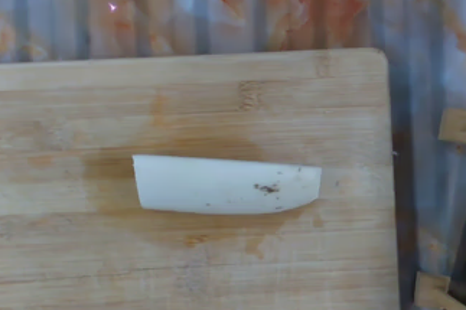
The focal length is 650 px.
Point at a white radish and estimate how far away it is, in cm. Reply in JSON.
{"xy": [204, 186], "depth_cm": 39.6}
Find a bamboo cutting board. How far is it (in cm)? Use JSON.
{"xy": [56, 283], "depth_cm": 42.6}
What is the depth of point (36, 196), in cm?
42.5
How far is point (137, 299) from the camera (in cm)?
42.7
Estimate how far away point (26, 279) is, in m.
0.426
